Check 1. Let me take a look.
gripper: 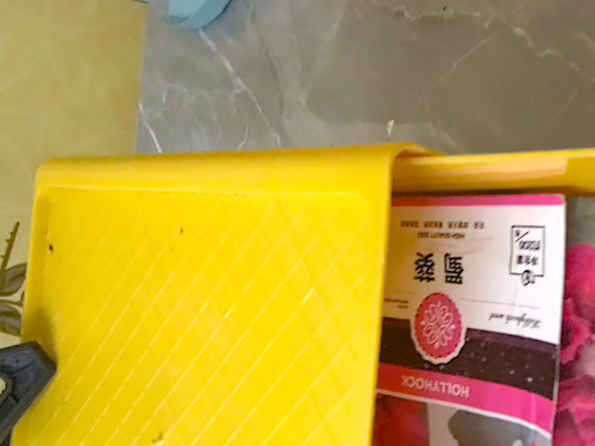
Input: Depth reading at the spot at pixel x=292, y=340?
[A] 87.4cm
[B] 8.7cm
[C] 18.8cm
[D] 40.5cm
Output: [C] 18.8cm
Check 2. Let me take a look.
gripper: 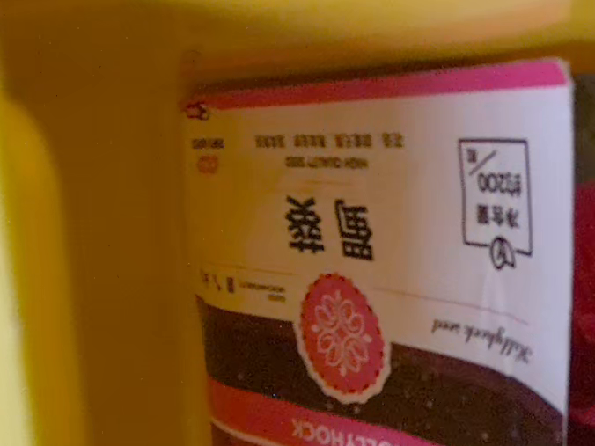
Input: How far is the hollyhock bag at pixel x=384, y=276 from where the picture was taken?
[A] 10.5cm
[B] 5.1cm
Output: [A] 10.5cm
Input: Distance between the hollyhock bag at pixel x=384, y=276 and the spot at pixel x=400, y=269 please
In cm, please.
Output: 0.4cm
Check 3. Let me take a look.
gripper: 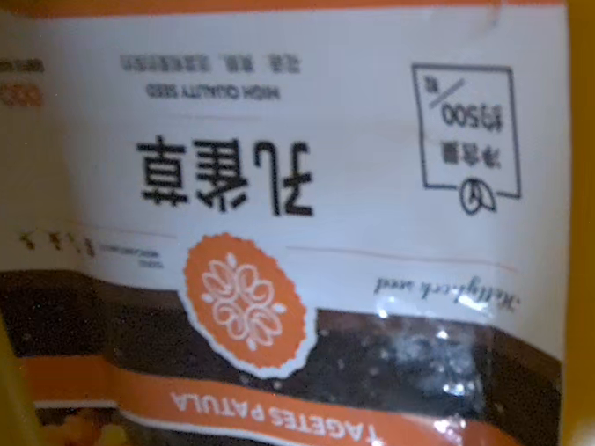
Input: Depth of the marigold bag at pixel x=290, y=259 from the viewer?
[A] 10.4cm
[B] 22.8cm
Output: [A] 10.4cm
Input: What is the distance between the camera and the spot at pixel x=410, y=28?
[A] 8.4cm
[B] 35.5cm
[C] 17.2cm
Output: [A] 8.4cm
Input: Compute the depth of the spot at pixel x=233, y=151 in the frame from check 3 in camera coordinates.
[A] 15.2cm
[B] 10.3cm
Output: [B] 10.3cm
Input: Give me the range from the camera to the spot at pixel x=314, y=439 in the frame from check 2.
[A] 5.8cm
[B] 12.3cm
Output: [B] 12.3cm
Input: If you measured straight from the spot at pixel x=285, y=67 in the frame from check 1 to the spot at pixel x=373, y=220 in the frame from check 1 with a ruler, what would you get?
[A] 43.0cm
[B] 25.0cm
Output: [A] 43.0cm
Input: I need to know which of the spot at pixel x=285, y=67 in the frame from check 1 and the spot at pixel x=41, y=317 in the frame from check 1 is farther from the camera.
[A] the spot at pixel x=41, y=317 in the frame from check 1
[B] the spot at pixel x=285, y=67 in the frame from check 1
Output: [B] the spot at pixel x=285, y=67 in the frame from check 1
